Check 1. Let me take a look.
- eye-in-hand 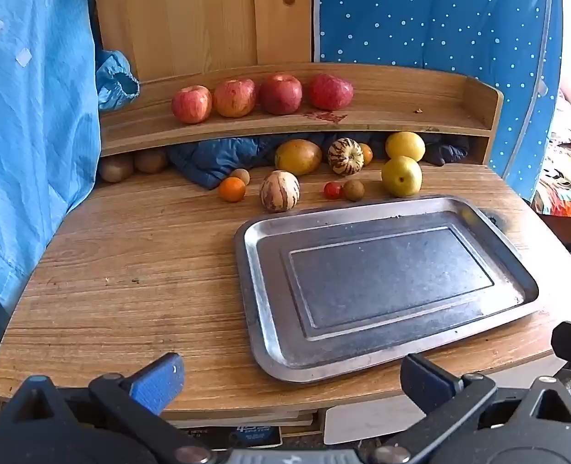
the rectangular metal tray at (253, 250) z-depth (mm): 356
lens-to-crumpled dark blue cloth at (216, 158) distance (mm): 465
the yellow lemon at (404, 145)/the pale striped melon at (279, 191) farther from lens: yellow lemon
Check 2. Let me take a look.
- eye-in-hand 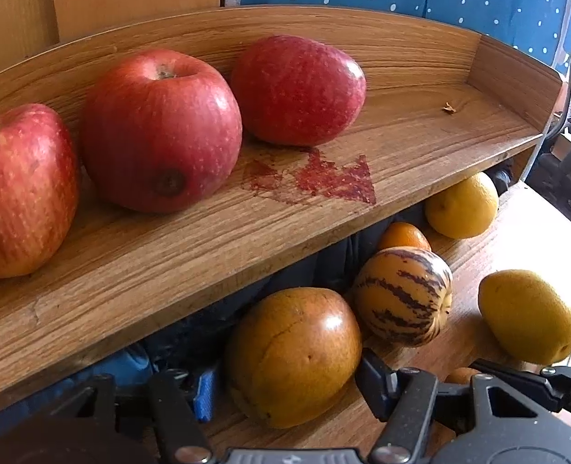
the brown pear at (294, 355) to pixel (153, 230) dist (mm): 72
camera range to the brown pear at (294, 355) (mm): 117
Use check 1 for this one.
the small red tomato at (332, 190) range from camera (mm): 427
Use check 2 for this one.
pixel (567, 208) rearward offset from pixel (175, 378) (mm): 1213
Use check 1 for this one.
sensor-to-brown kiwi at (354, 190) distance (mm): 418
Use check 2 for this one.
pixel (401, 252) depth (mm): 153
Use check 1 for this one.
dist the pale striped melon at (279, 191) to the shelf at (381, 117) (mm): 230
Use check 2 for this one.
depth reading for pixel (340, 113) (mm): 153
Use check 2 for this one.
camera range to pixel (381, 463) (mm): 55
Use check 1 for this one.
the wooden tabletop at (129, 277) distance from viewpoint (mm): 334
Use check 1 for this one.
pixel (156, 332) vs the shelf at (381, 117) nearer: pixel (156, 332)
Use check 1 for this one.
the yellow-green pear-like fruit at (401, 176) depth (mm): 402
